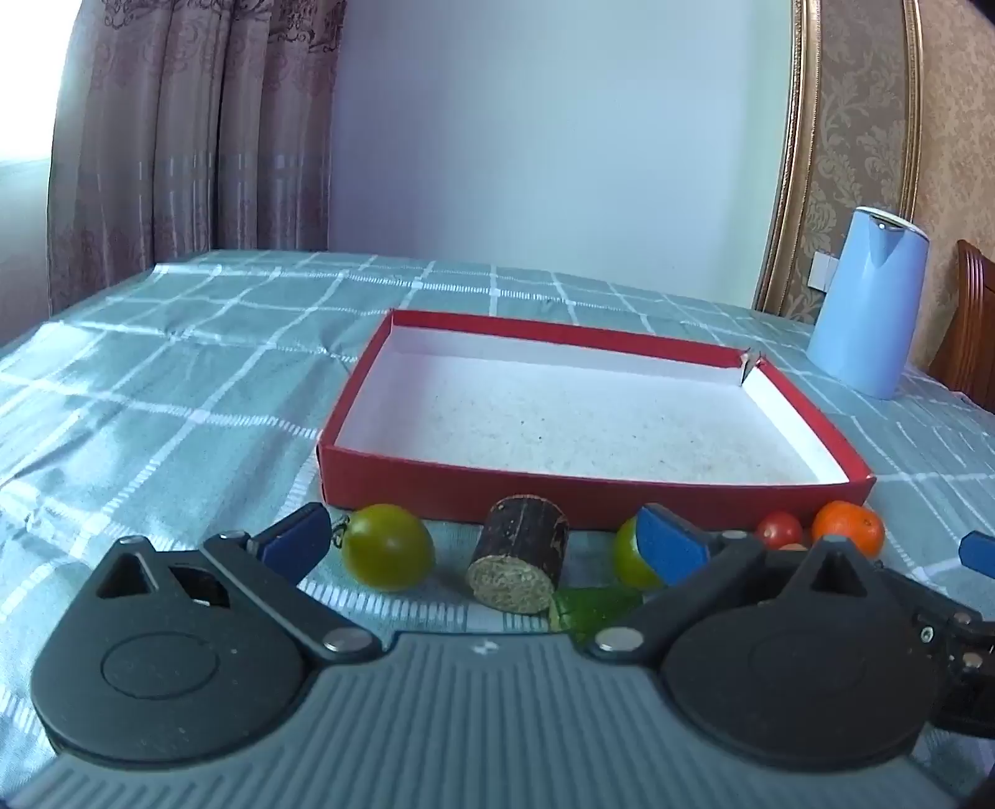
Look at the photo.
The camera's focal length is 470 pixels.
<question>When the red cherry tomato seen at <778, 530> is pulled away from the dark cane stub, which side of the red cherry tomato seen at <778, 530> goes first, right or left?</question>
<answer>right</answer>
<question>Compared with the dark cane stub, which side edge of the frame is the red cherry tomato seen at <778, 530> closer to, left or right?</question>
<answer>right</answer>
